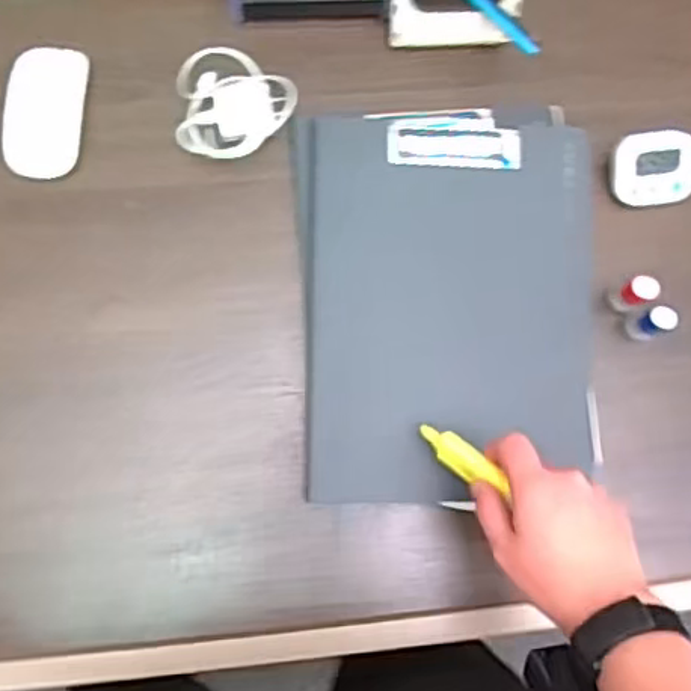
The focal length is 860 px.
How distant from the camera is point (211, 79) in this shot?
2.423 ft

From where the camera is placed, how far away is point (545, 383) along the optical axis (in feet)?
2.348

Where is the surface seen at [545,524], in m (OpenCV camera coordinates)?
(0.129, 0.116, 0.553)

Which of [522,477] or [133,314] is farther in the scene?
[133,314]

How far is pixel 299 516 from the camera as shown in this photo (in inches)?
27.56

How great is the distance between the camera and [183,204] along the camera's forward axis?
0.729 metres

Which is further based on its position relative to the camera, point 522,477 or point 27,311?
point 27,311

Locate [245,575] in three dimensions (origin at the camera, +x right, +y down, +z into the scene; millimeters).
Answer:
(-81, 187, 699)

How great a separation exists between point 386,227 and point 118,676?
0.423 metres

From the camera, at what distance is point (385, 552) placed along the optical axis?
71.1 centimetres

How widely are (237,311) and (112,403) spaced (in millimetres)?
130

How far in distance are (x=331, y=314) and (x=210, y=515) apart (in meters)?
0.193

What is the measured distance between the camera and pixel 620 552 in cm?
53.9

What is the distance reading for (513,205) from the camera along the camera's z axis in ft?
2.347

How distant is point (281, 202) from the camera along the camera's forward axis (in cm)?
73.1

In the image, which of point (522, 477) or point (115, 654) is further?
point (115, 654)

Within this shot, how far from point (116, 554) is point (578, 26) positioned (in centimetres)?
62.4

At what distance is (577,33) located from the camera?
0.786m

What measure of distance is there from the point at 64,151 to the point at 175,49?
0.424 ft

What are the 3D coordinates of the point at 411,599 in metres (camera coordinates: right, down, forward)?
(0.054, 0.210, 0.709)

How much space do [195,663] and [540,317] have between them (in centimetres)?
39.8
